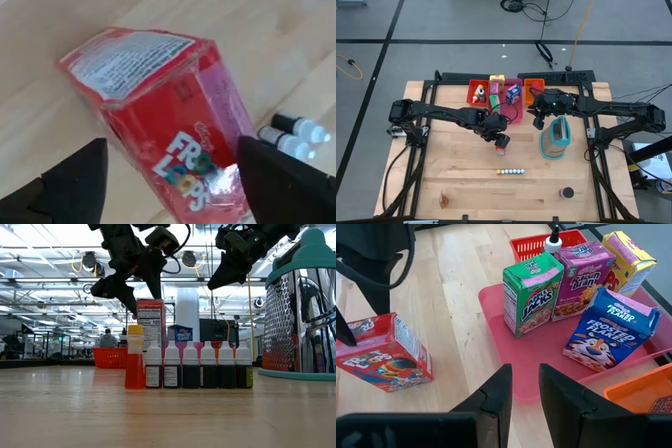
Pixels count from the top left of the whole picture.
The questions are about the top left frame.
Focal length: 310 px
Prompt: Compute the x-y correction (end-effector frame, no approach) needed to point the gripper at the red cereal box at 165,125. [millimetres] A rough figure will do. Number only. Count right and up as positive.
Response: [-3, +15]

Prompt: Is the gripper currently to the right of the tiny bottles at 293,129, so that it must move left? Yes or no?
Response: No

Prompt: Determine the axial distance between the fingertips and the tiny bottles at 293,129. [millimetres] A rough figure will do. Number only.
Response: 126

